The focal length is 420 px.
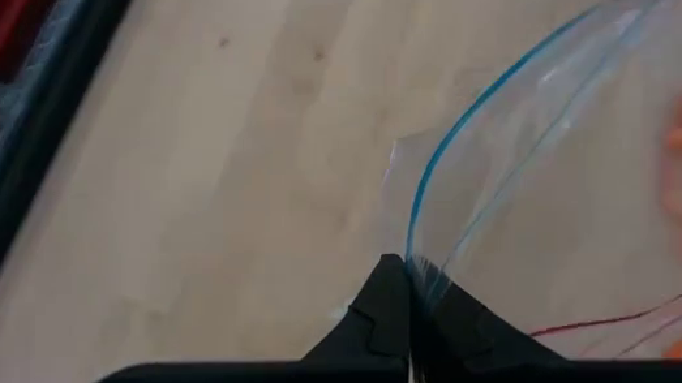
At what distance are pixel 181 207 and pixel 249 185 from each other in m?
0.046

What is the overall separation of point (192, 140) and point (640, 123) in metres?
0.270

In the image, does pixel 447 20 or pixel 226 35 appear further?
pixel 226 35

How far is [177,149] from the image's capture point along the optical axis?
28.5cm

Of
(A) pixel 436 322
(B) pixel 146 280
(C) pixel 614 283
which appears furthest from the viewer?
(B) pixel 146 280

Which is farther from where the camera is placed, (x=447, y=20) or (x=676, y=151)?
(x=447, y=20)

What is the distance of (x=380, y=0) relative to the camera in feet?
0.922

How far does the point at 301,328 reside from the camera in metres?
0.233

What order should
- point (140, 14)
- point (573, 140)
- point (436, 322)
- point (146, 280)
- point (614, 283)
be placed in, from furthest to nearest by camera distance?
point (140, 14) → point (146, 280) → point (573, 140) → point (614, 283) → point (436, 322)

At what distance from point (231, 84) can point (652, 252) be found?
26.8 centimetres

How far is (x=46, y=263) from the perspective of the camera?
0.283m

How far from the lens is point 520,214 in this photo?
0.730ft

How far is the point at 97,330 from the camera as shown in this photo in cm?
26.2

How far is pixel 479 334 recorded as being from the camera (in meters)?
0.063

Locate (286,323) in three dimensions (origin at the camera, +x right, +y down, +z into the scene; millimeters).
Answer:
(-30, 74, 236)

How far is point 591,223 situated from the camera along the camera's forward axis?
0.213m

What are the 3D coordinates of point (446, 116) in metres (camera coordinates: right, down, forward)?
(0.063, -0.044, 0.247)

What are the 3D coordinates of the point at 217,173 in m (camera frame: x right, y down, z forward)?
(-0.077, -0.011, 0.273)

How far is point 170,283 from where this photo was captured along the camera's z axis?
25.9 centimetres

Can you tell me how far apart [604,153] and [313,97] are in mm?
174

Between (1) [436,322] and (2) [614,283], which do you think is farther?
(2) [614,283]

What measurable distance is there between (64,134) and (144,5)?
111 mm

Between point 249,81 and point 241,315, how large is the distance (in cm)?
15.0
